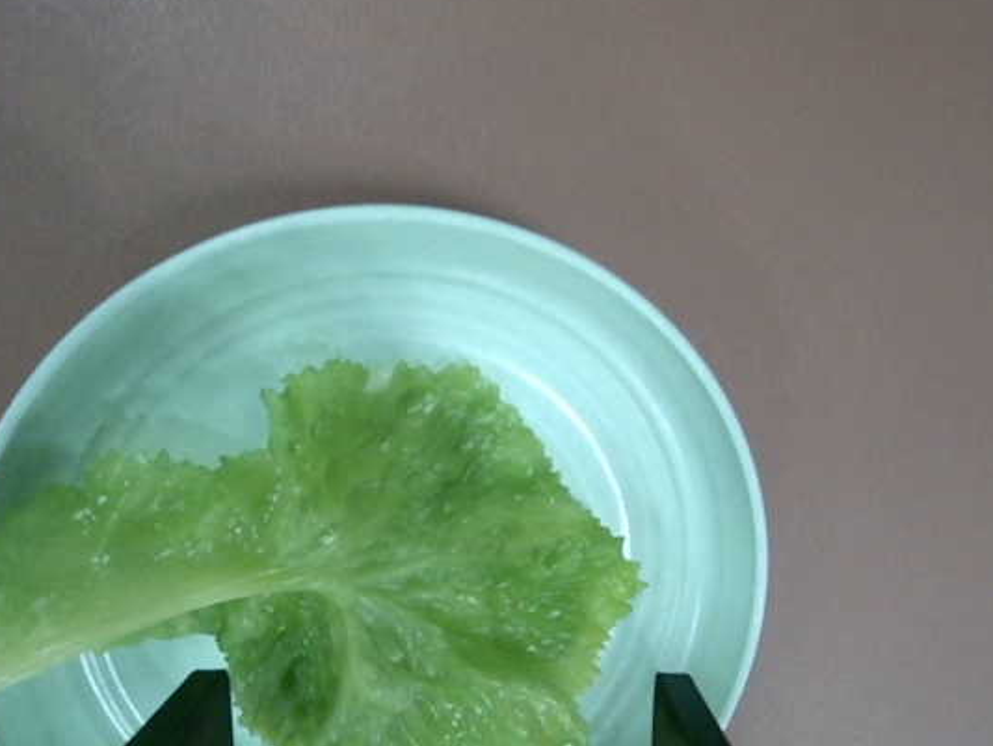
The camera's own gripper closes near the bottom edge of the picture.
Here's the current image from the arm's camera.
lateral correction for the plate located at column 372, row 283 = left
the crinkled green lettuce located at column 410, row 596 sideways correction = left: 0.4 inches
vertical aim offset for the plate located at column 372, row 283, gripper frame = up: 3.9 inches
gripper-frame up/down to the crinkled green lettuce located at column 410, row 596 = up: 0.8 inches
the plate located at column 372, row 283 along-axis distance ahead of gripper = 0.7 inches
